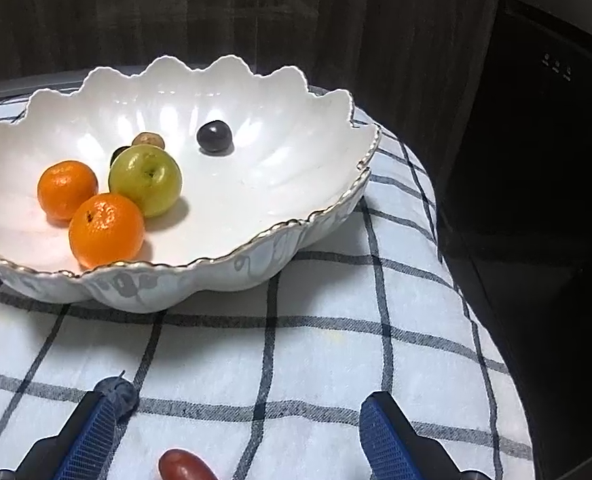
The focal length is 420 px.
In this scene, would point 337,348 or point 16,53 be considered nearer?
point 337,348

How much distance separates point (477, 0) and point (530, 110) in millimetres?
243

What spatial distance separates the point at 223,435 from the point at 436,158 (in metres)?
0.783

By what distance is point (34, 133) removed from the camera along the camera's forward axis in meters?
0.289

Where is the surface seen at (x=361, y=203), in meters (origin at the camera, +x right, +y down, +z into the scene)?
(0.048, -0.027, 0.303)

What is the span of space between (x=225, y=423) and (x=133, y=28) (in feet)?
2.244

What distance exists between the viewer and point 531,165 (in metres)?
0.548

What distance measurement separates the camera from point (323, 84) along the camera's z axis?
2.371ft

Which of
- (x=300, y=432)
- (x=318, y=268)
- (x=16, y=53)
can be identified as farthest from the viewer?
(x=16, y=53)

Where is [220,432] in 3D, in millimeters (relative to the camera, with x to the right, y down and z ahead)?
(-32, 85, 168)

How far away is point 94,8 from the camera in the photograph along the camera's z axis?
584mm

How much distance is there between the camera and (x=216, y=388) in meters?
0.186

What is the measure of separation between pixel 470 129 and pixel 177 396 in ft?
2.378

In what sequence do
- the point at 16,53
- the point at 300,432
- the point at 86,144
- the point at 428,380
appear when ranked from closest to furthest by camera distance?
the point at 300,432
the point at 428,380
the point at 86,144
the point at 16,53

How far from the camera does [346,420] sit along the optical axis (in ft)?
0.583

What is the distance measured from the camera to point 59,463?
69 mm

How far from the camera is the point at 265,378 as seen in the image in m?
0.192

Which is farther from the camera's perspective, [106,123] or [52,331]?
[106,123]

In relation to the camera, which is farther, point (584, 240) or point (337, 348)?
point (584, 240)

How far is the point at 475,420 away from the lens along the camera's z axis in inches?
7.10

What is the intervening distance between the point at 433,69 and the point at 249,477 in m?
0.743

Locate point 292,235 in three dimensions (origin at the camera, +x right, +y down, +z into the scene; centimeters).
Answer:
(-0.2, -0.2, 17.7)

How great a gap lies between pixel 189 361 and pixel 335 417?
0.250 ft
